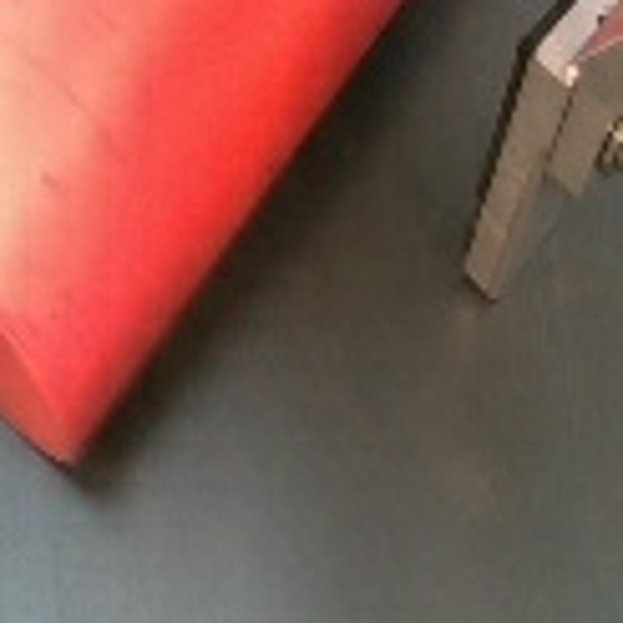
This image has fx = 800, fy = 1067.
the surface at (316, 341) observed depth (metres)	0.127
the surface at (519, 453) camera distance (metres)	0.120
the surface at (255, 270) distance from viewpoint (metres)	0.132
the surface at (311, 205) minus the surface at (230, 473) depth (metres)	0.022
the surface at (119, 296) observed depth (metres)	0.099
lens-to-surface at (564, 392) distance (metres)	0.124
